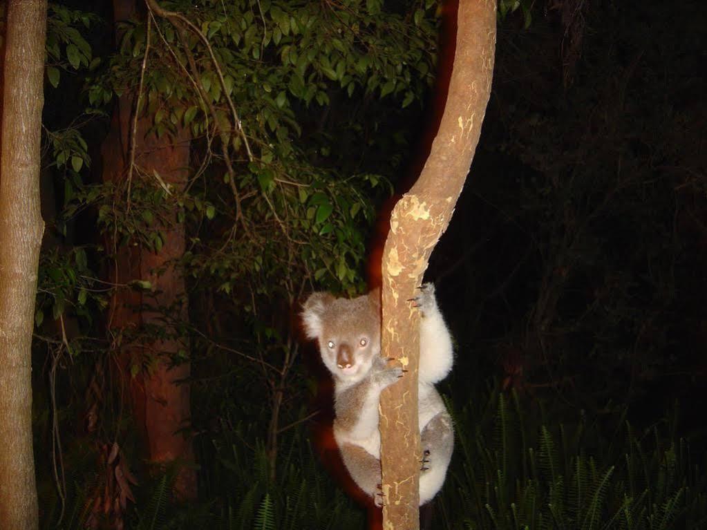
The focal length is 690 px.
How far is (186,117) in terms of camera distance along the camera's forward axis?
3260mm

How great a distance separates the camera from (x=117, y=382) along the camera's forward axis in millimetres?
4758

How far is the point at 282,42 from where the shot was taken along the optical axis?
3.85 meters

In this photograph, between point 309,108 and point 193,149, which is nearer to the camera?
point 193,149

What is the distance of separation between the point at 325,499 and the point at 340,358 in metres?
2.27

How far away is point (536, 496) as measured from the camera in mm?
4438

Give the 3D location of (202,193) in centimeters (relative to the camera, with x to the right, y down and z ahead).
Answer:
(-92, -44, 421)

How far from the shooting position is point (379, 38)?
12.1 ft

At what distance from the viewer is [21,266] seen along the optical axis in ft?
8.23

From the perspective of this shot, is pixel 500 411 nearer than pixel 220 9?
No

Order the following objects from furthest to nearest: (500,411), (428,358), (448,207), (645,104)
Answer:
(645,104) → (500,411) → (428,358) → (448,207)

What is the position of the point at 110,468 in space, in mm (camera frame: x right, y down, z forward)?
(-1341, 1123, 3820)

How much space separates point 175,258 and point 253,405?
8.20 feet

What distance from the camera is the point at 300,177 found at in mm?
3434

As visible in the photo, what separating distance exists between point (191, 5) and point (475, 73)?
1.96 metres

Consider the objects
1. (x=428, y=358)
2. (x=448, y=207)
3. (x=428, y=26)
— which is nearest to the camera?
(x=448, y=207)

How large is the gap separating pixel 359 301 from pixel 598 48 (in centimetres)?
420

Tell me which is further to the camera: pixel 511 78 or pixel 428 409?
pixel 511 78

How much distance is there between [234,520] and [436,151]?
3468mm

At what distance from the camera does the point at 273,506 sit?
441 cm

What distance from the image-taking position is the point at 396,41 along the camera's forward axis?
148 inches

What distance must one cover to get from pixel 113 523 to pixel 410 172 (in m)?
3.46

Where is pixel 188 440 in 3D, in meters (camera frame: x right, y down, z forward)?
(-1.22, 1.29, 5.11)
